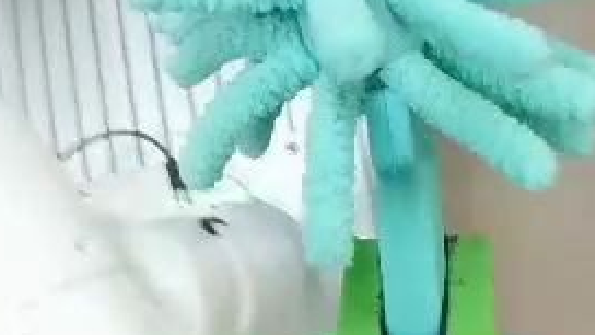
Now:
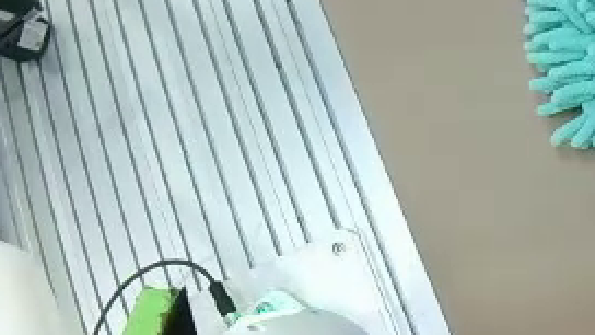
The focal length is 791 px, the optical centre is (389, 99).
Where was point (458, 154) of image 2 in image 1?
hidden
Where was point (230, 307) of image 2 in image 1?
[181, 184]
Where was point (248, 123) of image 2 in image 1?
hidden
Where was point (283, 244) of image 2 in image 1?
hidden
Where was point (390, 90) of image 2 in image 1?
hidden
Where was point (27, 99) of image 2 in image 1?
out of view
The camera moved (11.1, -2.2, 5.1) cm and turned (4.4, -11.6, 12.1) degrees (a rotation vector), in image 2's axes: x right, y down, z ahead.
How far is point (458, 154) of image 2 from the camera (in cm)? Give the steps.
Same point in image 1: hidden, so can't triangulate
Estimated depth ≈ 47.9 cm
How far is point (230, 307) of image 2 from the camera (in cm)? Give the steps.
Same point in image 1: (181, 184)
Lens distortion: too large to triangulate
Estimated depth ≈ 62.1 cm
